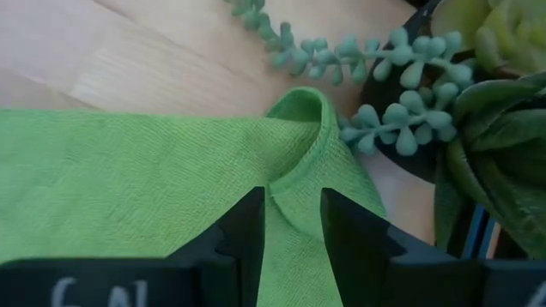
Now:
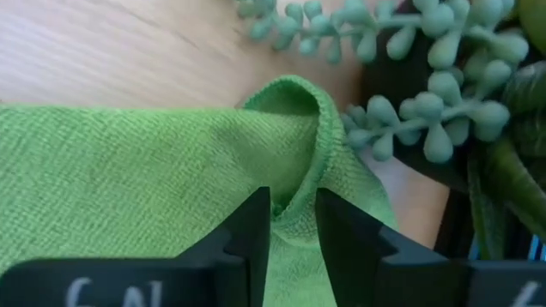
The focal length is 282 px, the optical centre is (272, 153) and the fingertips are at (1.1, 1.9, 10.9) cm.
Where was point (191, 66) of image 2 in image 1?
[230, 87]
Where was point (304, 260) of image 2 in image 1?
[310, 242]
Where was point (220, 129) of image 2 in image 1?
[248, 130]
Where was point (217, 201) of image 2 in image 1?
[245, 184]
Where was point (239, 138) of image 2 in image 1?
[262, 137]
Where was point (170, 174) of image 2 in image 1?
[211, 165]
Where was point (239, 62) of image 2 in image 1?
[264, 84]
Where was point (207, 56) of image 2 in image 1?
[241, 80]
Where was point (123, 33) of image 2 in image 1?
[184, 64]
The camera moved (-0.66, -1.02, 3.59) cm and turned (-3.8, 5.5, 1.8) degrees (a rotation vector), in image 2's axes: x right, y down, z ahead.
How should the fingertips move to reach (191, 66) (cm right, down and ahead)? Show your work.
Match in image 1: (230, 87)
Lens distortion: small
Without the rotation = (230, 87) rotated by (3.8, -5.5, -1.8) degrees = (198, 67)
Parallax in x = 198 - 191 = 7 px, too small to triangulate
Depth by eye: about 11.2 cm
Right of the camera = (x - centre x) * depth / focal length = (191 - 272) * 11.2 / 282 = -3.2 cm
Down from the camera = (y - centre y) * depth / focal length = (66 - 153) * 11.2 / 282 = -3.5 cm
Offset = (right, down, depth) - fingertips = (-3.2, -3.5, 11.2) - (1.1, 1.9, 10.9) = (-4.3, -5.4, 0.3) cm
Is that point where the fingertips would close? no
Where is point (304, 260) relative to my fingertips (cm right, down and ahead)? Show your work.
Match in image 1: (310, 242)
Lens distortion: small
Without the rotation = (310, 242) rotated by (3.8, -5.5, -1.8) degrees = (285, 220)
Parallax in y = 220 - 260 = -40 px
Pixels from centre = 220 - 153 = 67 px
Depth = (focal length * move down - pixels from centre * move ahead) / parallax = (282 * (-1.02) - 67 * 3.59) / (-40) = (-287.64 - 240.53) / (-40) = -528.17 / (-40) = 13.2 cm
Right of the camera = (x - centre x) * depth / focal length = (304 - 272) * 13.2 / 282 = 1.5 cm
Down from the camera = (y - centre y) * depth / focal length = (260 - 153) * 13.2 / 282 = 5.0 cm
Offset = (right, down, depth) - fingertips = (1.5, 5.0, 13.2) - (1.1, 1.9, 10.9) = (0.4, 3.1, 2.3) cm
Is that point where the fingertips would close? no
